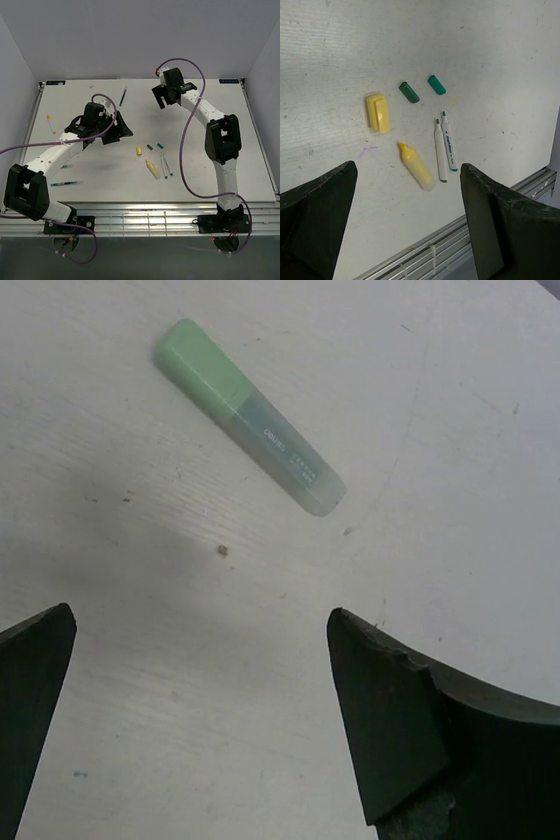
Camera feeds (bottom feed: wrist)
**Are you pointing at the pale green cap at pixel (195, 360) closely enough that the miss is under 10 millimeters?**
no

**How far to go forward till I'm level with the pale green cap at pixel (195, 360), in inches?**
5

